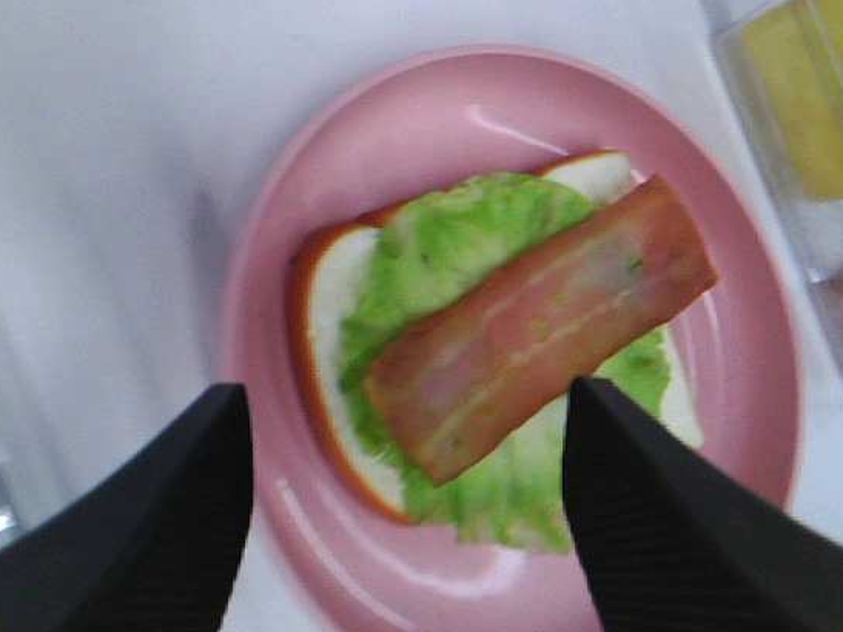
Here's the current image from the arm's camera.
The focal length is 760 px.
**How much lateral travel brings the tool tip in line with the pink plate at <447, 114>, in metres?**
For the pink plate at <447, 114>: 0.017 m to the right.

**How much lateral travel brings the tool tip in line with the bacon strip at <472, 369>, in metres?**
For the bacon strip at <472, 369>: 0.021 m to the right.

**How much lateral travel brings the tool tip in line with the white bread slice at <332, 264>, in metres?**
For the white bread slice at <332, 264>: 0.020 m to the left.

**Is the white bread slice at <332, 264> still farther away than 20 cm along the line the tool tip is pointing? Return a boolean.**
false

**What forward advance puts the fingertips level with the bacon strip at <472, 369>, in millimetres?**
Something like 95 mm.

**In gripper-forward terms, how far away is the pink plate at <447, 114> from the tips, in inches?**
The pink plate at <447, 114> is 6.2 in ahead.

